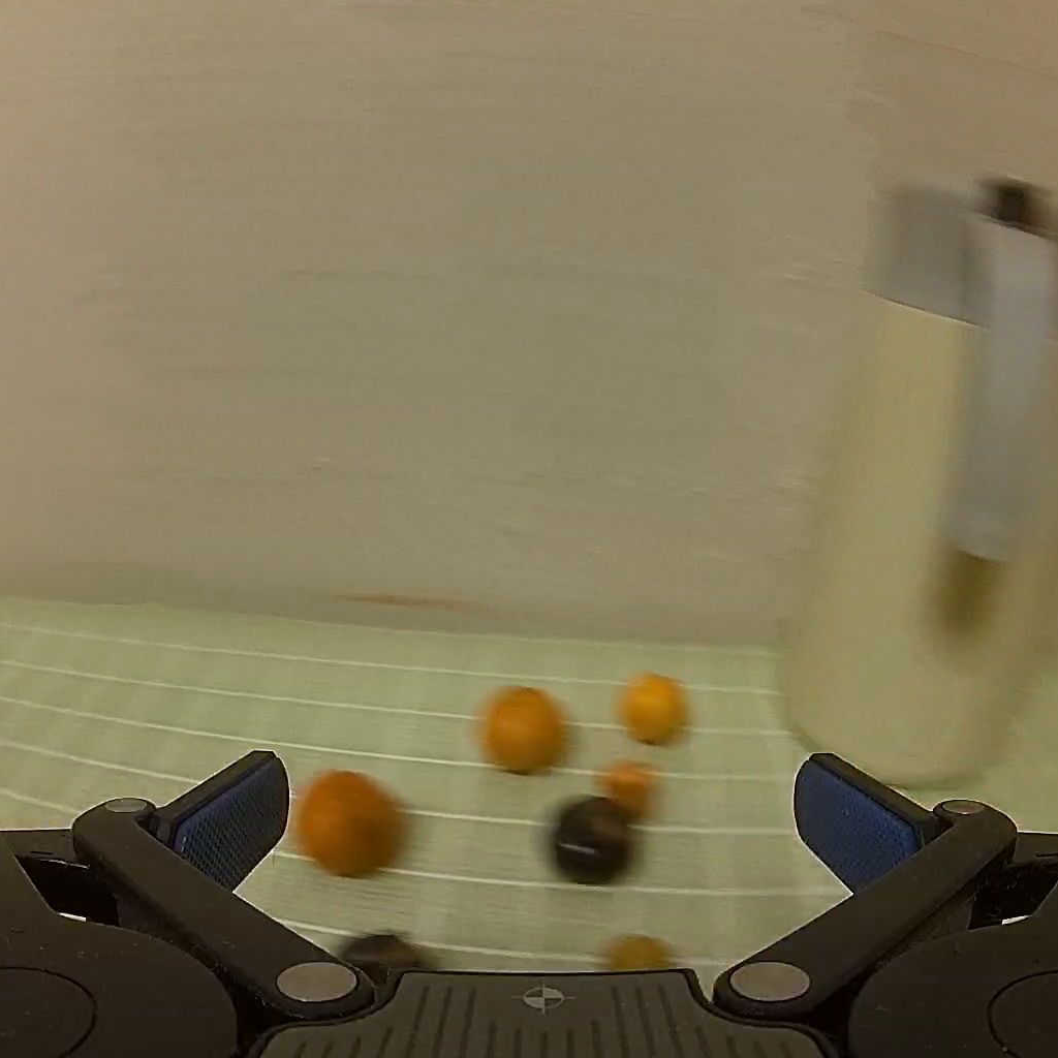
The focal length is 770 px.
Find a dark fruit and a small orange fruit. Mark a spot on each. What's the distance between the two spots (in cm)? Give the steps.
Dark fruit: at (593, 832), depth ≈ 28.2 cm
Small orange fruit: at (524, 734), depth ≈ 32.6 cm
Gap across the image ≈ 4.0 cm
Depth gap = 32.6 - 28.2 = 4.4 cm
Total distance = √(gap across the image² + depth gap²) = √(4.0² + 4.4²) = 5.9 cm
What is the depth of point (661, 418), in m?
0.395
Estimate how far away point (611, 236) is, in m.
0.352
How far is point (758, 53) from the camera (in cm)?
29.8
